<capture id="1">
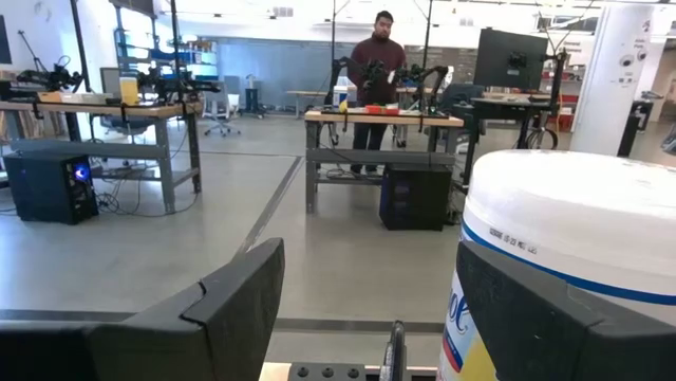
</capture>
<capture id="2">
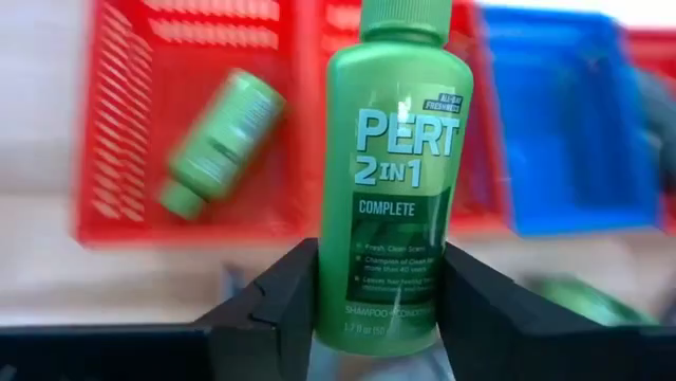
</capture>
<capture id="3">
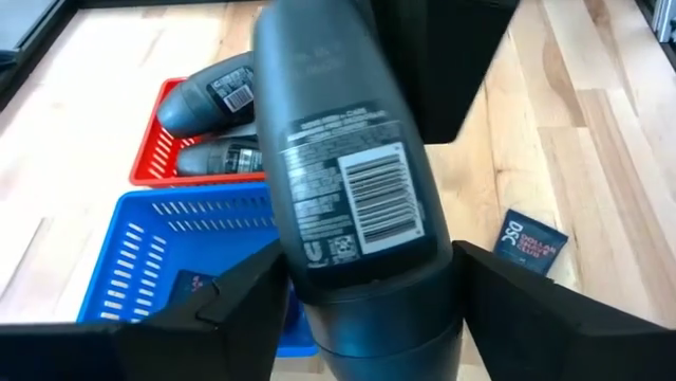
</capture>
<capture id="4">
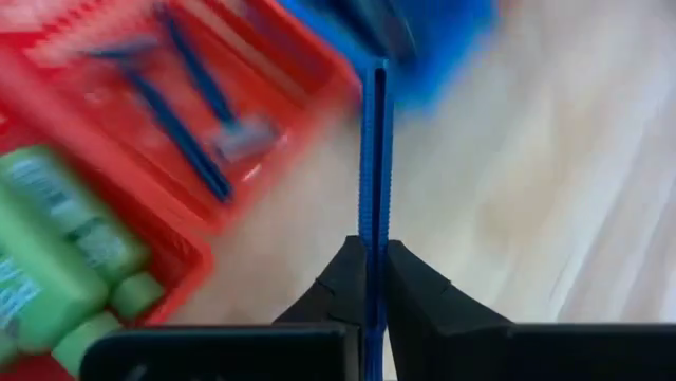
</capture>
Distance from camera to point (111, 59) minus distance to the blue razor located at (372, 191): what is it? Approximately 0.09 m.
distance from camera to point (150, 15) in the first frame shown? It's 4.79 m away.
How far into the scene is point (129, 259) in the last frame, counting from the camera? I'd estimate 0.15 m.
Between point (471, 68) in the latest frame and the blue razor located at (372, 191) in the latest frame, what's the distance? Just about 0.21 m.
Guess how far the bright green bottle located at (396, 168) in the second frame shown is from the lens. Depth: 0.08 m.
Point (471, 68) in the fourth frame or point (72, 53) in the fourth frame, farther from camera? Point (471, 68) in the fourth frame is more distant.
